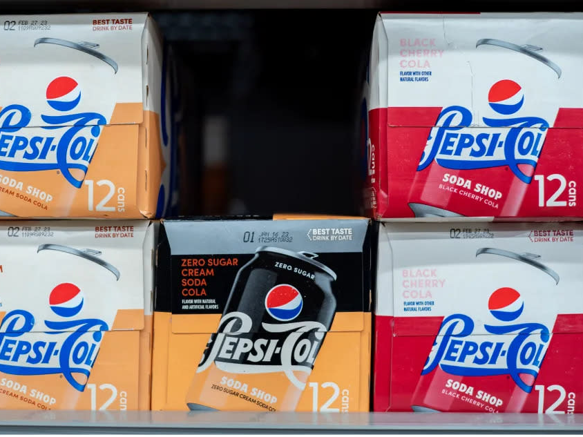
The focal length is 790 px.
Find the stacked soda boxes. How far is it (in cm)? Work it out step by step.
Position in the image: (263, 315)
Opposite edges: (155, 326), (369, 305)
Size in the image = √((369 − 155)² + (326 − 305)²) = 215 px
Actual size ≈ 12.8 cm
Distance from the camera = focal length × actual size / size in the image = 790 × 12.8 / 215 = 47.0 cm
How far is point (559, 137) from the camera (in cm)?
46.3
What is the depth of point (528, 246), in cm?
47.4
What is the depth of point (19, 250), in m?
0.479
